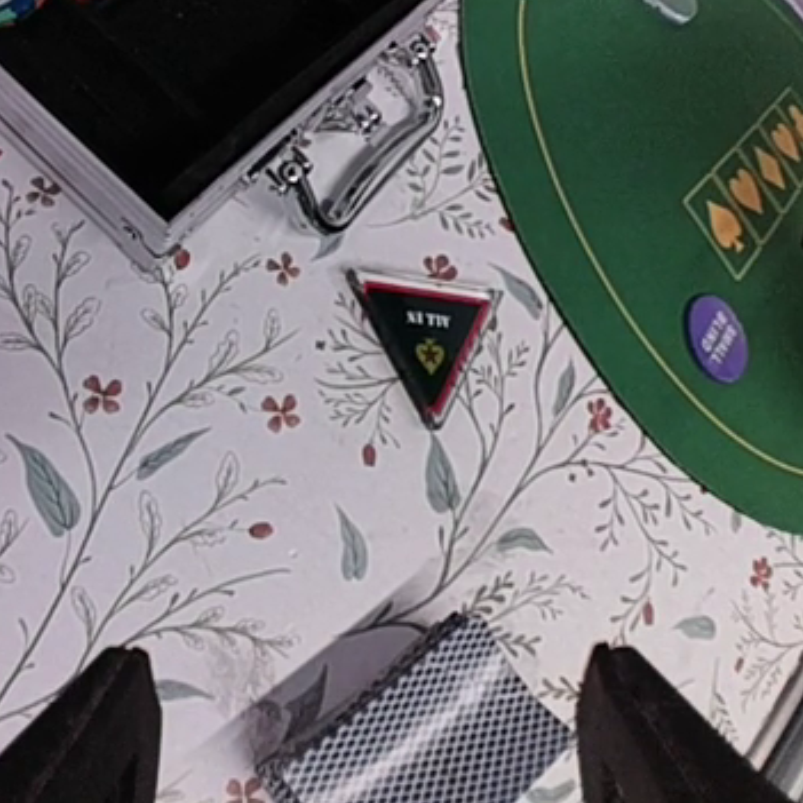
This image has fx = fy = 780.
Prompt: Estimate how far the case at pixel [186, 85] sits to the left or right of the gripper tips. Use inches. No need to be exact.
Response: Left: 3 inches

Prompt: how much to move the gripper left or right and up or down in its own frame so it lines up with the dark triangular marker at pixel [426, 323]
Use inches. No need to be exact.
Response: Right: 1 inch, then down: 2 inches

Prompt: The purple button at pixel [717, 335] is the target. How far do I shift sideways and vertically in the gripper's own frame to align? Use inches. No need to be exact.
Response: Right: 7 inches, down: 4 inches

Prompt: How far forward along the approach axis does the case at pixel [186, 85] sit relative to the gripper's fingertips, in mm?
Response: About 234 millimeters

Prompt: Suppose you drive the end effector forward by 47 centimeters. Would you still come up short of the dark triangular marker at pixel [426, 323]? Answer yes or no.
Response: No

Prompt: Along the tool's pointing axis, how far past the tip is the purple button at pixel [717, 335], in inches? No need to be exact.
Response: About 11 inches

